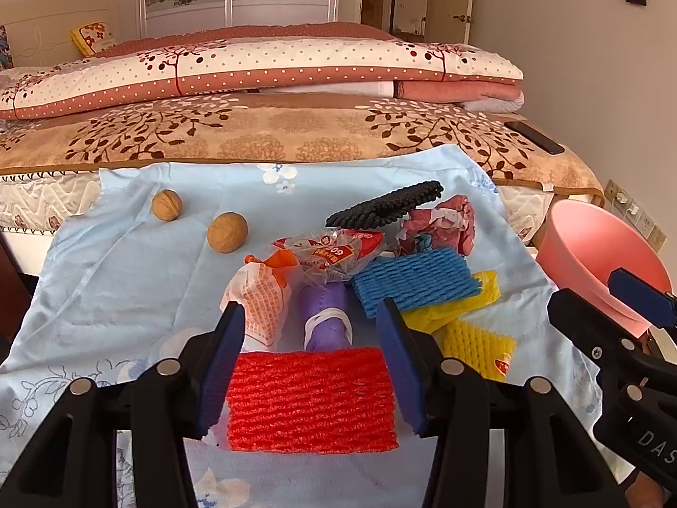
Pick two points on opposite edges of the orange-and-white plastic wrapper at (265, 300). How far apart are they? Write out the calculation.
True size ≈ 4.0 cm
Edge pixels: (227, 286), (287, 308)
Apparent size = √((287 - 227)² + (308 - 286)²) = 64 px
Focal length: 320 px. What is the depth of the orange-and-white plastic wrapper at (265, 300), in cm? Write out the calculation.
Depth = focal length × true size / apparent size = 320 × 4.0 / 64 = 20.0 cm
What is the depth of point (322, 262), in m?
0.21
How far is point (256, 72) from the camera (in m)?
0.63
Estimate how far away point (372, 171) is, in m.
0.40
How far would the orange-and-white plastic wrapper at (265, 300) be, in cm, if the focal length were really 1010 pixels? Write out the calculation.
Depth = focal length × true size / apparent size = 1010 × 4.0 / 64 = 63.1 cm
